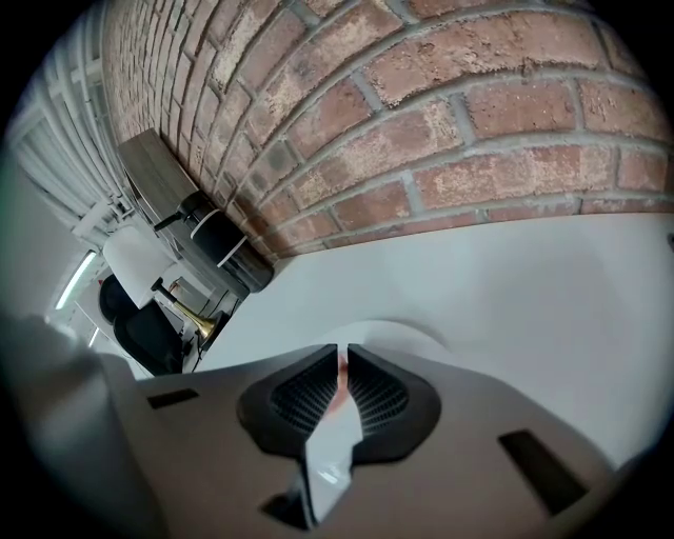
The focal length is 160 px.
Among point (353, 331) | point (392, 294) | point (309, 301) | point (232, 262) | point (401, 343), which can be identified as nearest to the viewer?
point (401, 343)

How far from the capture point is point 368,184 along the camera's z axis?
0.176 meters

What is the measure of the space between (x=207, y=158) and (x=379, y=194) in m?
0.376

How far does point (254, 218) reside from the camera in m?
0.343

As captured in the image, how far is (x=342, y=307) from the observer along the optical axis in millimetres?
182

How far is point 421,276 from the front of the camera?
0.152m

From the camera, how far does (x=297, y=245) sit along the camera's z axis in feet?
1.126

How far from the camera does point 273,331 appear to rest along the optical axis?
0.219 meters

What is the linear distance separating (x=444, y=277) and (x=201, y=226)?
392 millimetres

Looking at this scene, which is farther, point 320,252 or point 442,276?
point 320,252

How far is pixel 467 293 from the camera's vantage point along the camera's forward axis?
11.4 cm

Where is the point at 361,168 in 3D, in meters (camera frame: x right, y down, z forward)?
(0.025, -0.115, 0.164)

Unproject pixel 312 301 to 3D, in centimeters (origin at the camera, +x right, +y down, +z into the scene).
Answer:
(-3.9, 4.6, 22.0)

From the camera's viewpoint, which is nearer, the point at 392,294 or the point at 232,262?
the point at 392,294

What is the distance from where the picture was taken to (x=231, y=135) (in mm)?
187

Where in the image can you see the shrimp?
(341,375)

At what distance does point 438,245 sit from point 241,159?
0.334m

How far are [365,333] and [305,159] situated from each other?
0.708 ft
